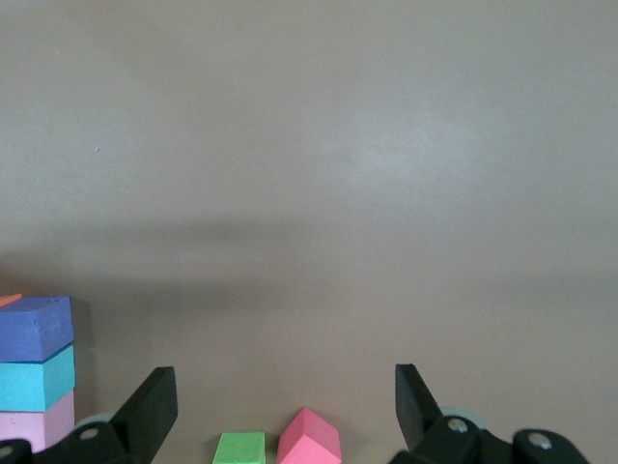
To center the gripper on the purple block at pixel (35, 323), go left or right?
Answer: Left.
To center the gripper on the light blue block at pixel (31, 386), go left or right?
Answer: Left.
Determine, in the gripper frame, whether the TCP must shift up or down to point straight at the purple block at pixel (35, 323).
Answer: Down.
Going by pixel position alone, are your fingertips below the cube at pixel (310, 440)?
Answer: No.
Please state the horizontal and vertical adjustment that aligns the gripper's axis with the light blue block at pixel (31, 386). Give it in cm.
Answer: Left 32.2 centimetres and down 15.5 centimetres.
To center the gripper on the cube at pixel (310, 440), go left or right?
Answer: Right.
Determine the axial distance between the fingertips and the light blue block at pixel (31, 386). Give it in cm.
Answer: 26.7 centimetres.
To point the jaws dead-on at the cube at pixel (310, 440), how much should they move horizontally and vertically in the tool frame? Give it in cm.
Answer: Right 1.2 centimetres and down 22.6 centimetres.
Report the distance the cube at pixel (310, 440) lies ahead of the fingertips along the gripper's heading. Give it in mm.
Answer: 268 millimetres.
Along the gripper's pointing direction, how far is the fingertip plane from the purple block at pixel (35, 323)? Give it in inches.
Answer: 10.5 inches.
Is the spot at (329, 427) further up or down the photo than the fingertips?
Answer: Down.
